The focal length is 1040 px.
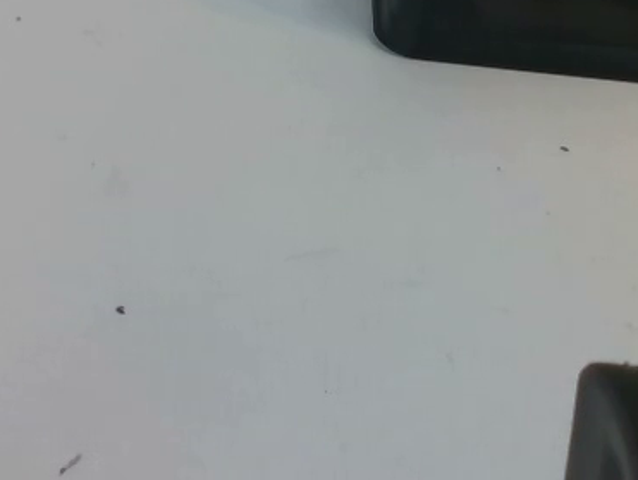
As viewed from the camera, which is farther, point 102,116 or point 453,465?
point 102,116

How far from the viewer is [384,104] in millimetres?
372

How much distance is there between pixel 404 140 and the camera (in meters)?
0.359

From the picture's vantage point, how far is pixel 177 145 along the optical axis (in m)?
0.348

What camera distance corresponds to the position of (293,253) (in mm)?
317

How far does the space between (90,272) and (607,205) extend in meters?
0.166

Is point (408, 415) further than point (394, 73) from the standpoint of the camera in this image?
No

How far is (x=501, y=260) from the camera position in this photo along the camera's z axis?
32.1cm

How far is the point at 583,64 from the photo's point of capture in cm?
39.2

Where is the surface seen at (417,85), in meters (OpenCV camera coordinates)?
(0.036, -0.057, 0.383)

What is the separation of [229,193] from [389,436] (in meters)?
0.101

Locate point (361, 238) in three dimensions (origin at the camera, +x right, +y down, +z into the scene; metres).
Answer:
(0.013, -0.001, 0.323)

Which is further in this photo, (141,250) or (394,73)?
(394,73)

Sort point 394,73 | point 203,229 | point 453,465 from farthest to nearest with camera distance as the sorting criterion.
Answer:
1. point 394,73
2. point 203,229
3. point 453,465

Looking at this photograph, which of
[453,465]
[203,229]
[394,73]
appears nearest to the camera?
[453,465]

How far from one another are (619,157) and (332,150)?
0.098 metres

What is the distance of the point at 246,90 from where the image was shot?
371 mm

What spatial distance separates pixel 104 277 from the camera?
304 mm

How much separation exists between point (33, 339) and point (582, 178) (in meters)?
0.184

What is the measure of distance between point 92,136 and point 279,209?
0.071 metres

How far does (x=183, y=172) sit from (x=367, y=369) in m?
0.096

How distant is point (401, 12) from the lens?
385mm

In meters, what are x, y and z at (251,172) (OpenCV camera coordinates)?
(-0.022, -0.022, 0.341)
